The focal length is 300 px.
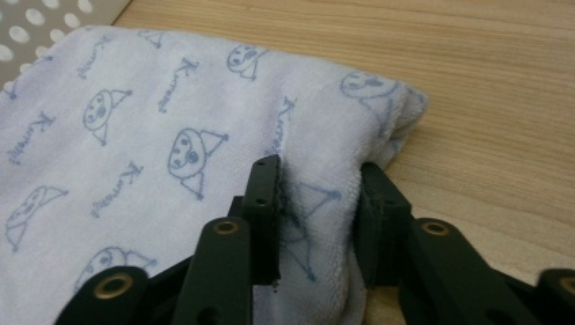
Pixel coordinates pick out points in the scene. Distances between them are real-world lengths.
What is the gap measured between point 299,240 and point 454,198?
63 mm

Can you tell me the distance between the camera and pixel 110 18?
8.74 inches

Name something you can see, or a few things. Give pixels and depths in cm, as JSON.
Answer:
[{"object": "towel", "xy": [134, 136], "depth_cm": 11.2}]

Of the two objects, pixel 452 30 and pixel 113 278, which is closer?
pixel 113 278

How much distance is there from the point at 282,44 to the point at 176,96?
76 millimetres

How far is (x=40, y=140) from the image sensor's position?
0.439 feet

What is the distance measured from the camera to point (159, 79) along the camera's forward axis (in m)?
0.132

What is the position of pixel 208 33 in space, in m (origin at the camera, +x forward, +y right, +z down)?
(0.186, -0.050, -0.082)

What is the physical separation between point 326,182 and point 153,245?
0.056 meters

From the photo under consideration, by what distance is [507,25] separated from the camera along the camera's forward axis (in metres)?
0.127

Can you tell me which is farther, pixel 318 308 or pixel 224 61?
pixel 224 61

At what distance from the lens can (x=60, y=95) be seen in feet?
0.463

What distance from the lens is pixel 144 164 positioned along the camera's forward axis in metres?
0.104

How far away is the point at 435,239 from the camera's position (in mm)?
61

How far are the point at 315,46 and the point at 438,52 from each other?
5.9 cm

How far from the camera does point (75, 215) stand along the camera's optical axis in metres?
0.101

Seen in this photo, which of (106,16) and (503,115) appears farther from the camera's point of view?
(106,16)

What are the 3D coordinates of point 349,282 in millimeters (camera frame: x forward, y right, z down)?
(77, 16, 32)
